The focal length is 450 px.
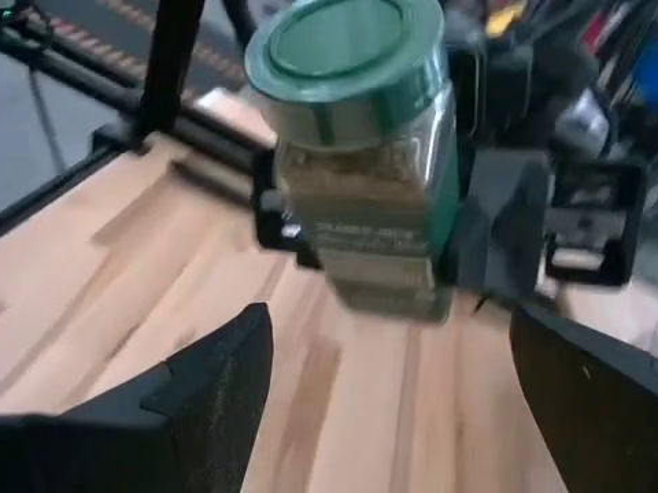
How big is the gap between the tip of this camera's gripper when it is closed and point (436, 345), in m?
0.436

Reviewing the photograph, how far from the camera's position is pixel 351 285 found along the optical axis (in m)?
0.151

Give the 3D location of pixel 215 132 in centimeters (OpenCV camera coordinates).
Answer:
(-15.3, -15.6, 61.8)

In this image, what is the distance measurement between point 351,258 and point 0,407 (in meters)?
0.298

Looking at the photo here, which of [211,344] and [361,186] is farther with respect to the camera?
[361,186]

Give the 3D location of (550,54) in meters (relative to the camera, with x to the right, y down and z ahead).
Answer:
(0.123, -0.107, 0.240)

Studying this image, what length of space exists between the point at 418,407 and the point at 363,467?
9.6 cm

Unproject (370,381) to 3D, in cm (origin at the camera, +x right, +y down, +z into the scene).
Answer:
(4.2, 13.5, 44.3)

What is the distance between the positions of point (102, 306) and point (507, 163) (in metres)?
0.347

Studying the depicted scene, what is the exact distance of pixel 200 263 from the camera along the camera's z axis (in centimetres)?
46.3

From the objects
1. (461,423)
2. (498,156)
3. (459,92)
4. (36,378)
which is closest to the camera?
(498,156)

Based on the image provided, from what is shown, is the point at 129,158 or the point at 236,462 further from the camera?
the point at 129,158

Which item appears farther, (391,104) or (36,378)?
(36,378)

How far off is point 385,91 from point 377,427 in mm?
377

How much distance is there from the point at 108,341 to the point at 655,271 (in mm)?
3928

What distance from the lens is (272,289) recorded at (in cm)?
47.8

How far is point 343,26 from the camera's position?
3.84 inches

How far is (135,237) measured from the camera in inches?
17.84

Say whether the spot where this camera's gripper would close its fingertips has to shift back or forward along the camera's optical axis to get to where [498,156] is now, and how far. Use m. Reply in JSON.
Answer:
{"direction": "forward", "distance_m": 0.071}

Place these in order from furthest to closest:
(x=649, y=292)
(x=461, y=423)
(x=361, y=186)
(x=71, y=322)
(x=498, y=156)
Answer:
(x=649, y=292) → (x=461, y=423) → (x=71, y=322) → (x=498, y=156) → (x=361, y=186)

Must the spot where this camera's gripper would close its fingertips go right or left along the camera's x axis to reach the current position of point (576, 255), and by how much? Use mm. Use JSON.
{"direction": "right", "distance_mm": 92}

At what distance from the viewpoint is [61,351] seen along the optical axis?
347 mm

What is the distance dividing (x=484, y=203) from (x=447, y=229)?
30 mm

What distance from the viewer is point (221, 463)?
75 millimetres

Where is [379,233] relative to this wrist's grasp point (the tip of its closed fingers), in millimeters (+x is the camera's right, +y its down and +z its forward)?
(-3, -22, 17)

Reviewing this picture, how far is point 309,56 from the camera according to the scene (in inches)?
3.78

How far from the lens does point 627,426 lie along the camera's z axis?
0.215ft
